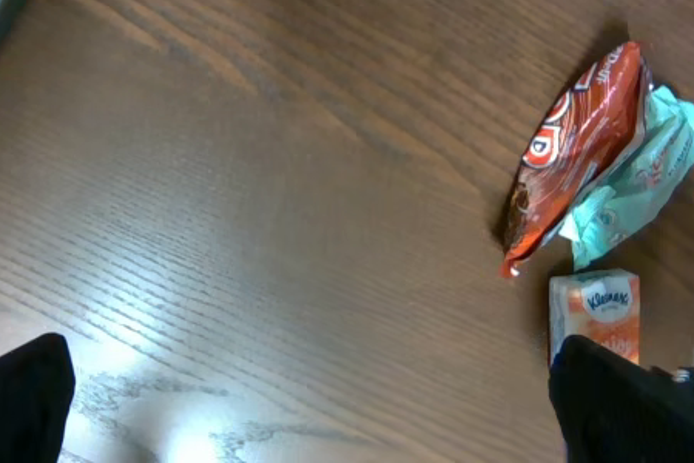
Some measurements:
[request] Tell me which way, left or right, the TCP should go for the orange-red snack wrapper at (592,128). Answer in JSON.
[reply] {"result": "right"}
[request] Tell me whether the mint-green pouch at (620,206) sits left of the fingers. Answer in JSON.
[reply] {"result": false}
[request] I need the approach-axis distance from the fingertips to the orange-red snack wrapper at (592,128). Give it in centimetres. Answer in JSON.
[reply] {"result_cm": 22.5}
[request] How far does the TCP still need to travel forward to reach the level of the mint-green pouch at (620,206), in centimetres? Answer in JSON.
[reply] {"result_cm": 19.6}
